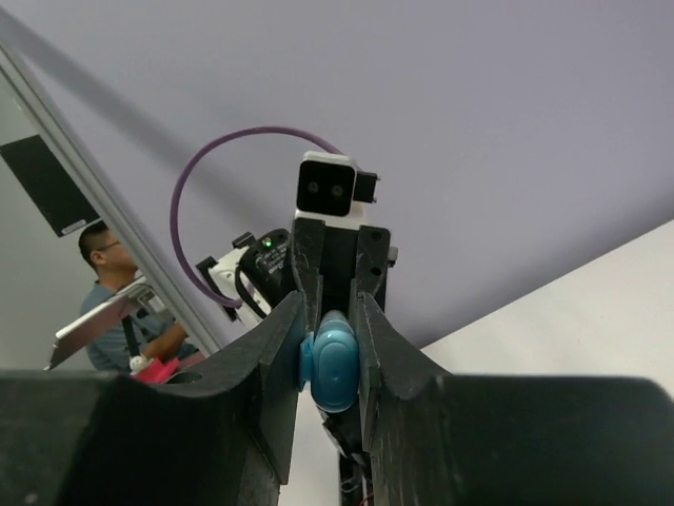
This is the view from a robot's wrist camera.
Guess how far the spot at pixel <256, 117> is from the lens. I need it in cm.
The camera is 70.2 cm from the spot at pixel <256, 117>.
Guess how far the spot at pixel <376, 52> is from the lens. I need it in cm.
The camera is 68.5 cm from the spot at pixel <376, 52>.
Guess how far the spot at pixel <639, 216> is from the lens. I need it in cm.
The camera is 77.9 cm from the spot at pixel <639, 216>.
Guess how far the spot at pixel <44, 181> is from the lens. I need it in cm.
The camera is 86.5 cm from the spot at pixel <44, 181>.
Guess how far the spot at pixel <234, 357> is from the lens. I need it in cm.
The camera is 8.7 cm from the spot at pixel <234, 357>.
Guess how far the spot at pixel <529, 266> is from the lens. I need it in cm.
The camera is 79.5 cm from the spot at pixel <529, 266>.
